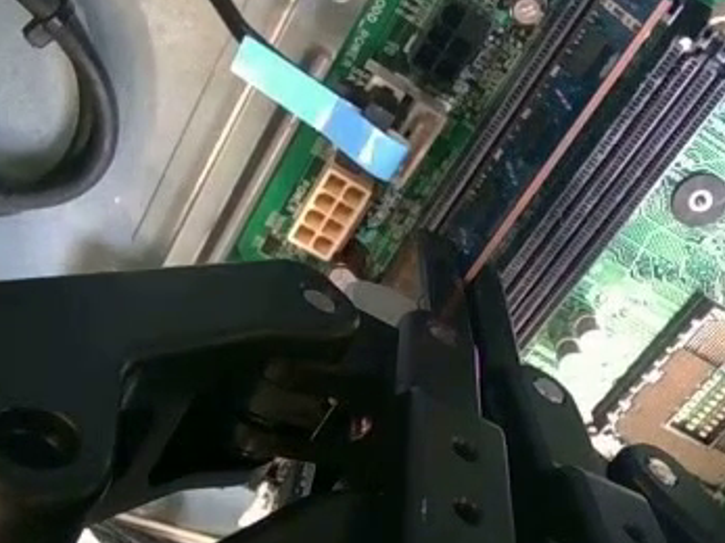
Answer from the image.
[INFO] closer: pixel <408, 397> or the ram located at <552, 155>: pixel <408, 397>
